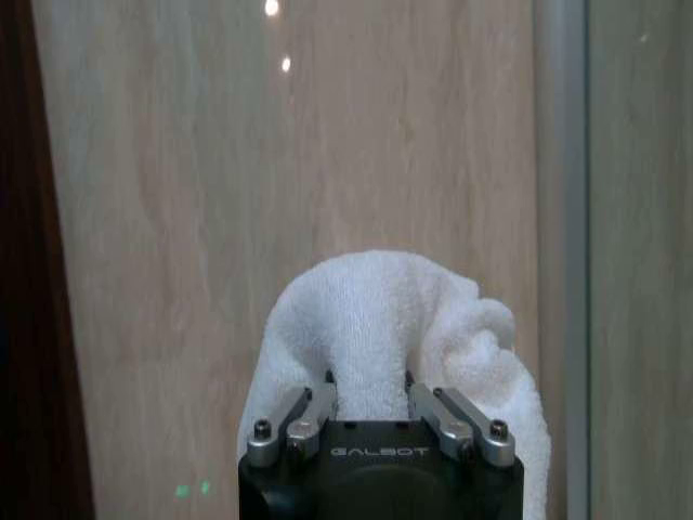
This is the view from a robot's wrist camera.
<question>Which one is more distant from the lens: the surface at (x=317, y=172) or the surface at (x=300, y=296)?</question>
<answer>the surface at (x=317, y=172)</answer>
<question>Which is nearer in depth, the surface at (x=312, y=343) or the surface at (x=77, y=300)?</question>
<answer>the surface at (x=312, y=343)</answer>
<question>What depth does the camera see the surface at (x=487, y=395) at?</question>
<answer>21.4 cm</answer>
